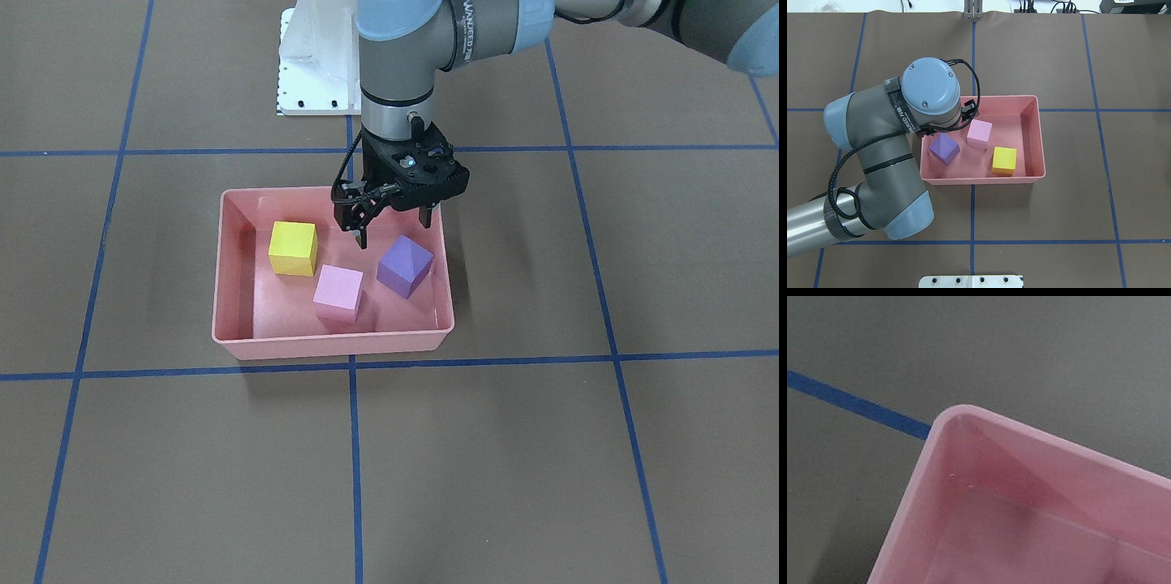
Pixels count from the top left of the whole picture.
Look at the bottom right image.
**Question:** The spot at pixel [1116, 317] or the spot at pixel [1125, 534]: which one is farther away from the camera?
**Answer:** the spot at pixel [1116, 317]

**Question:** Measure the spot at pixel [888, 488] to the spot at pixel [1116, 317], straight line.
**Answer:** 18.2 centimetres

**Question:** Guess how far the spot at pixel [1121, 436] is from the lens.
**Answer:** 33.7 centimetres

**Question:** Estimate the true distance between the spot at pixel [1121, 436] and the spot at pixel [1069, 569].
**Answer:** 8.9 centimetres

